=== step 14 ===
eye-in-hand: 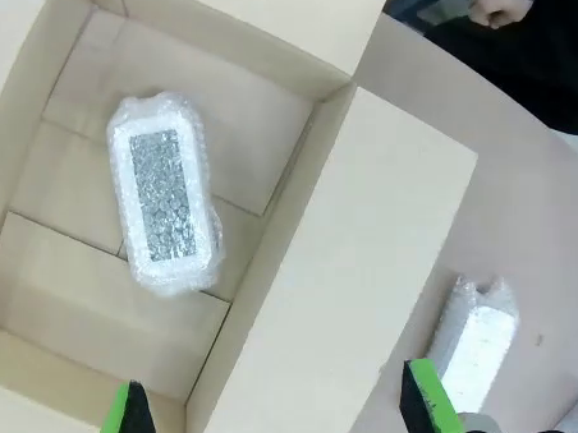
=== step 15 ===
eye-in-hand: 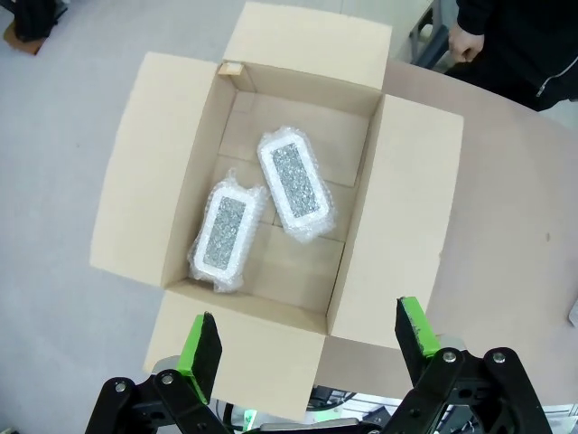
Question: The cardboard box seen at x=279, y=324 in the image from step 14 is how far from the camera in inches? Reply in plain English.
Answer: 14.0 inches, roughly.

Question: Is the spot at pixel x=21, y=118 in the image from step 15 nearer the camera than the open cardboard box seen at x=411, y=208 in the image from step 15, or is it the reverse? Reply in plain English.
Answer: The open cardboard box seen at x=411, y=208 in the image from step 15 is in front.

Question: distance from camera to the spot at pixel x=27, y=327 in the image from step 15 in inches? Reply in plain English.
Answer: Estimated at 61.4 inches.

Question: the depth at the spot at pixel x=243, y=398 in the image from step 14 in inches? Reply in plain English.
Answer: Roughly 14.0 inches.

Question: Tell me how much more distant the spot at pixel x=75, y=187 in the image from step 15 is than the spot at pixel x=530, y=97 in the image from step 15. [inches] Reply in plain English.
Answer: 36.9 inches farther.

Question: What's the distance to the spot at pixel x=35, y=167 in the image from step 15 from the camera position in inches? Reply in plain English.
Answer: It's roughly 61.8 inches from the lens.

